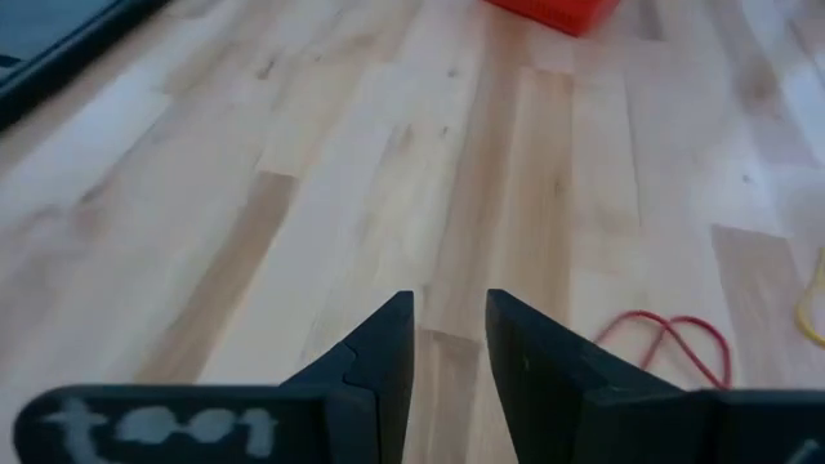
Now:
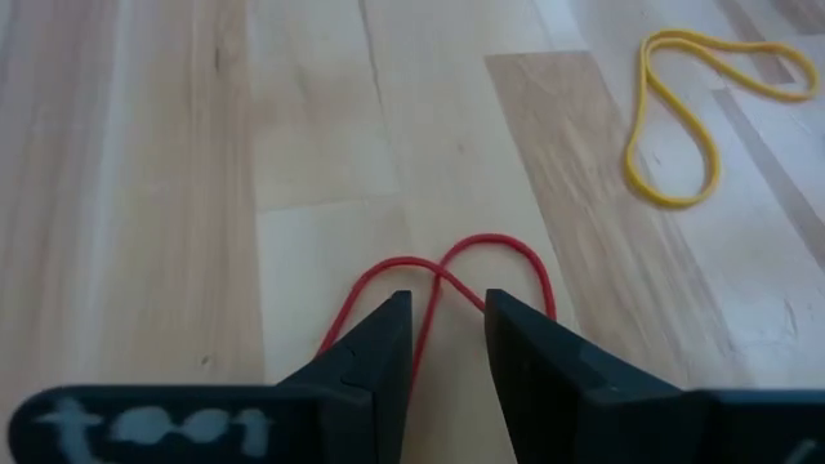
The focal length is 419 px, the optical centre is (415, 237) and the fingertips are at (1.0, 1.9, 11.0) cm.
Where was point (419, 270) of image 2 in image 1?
[652, 322]
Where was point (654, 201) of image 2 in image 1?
[815, 341]
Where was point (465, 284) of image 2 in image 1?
[684, 341]
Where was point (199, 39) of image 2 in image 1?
[548, 175]
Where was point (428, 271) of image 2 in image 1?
[658, 324]
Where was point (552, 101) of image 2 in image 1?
[752, 262]
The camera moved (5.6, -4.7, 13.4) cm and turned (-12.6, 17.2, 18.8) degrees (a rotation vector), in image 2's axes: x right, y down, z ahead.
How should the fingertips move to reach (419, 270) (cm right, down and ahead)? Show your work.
Same point in image 1: (652, 322)
Lens distortion: small
Without the rotation = (652, 322) rotated by (12.6, -17.2, -18.8) degrees = (506, 173)
Parallax in y = 173 − 270 = -97 px
Pixels from centre = 173 − 237 = -64 px
Depth = (focal length × move down − pixels from centre × move ahead) ÷ parallax = (419 × (-4.7) − (-64) × 13.4) ÷ (-97) = (-1969.3 − (-857.6)) ÷ (-97) = -1111.7 ÷ (-97) = 11.5 cm
Right of the camera = (x − centre x) × depth ÷ focal length = (419 − 415) × 11.5 ÷ 419 = 0.1 cm
Down from the camera = (y − centre y) × depth ÷ focal length = (270 − 237) × 11.5 ÷ 419 = 0.9 cm
Offset = (right, down, depth) − fingertips = (0.1, 0.9, 11.5) − (1.0, 1.9, 11.0) = (-0.9, -1.0, 0.5) cm
Between the fingers? maybe
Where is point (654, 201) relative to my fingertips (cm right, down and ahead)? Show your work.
Same point in image 1: (815, 341)
Lens distortion: small
Without the rotation = (815, 341) rotated by (12.6, -17.2, -18.8) degrees = (621, 147)
Parallax in y = 147 − 201 = -54 px
Pixels from centre = 147 − 237 = -90 px
Depth = (focal length × move down − pixels from centre × move ahead) ÷ parallax = (419 × (-4.7) − (-90) × 13.4) ÷ (-54) = (-1969.3 − (-1206)) ÷ (-54) = -763.3 ÷ (-54) = 14.1 cm
Right of the camera = (x − centre x) × depth ÷ focal length = (654 − 415) × 14.1 ÷ 419 = 8.0 cm
Down from the camera = (y − centre y) × depth ÷ focal length = (201 − 237) × 14.1 ÷ 419 = -1.2 cm
Offset = (right, down, depth) − fingertips = (8.0, -1.2, 14.1) − (1.0, 1.9, 11.0) = (7.0, -3.1, 3.1) cm
Between the fingers? no
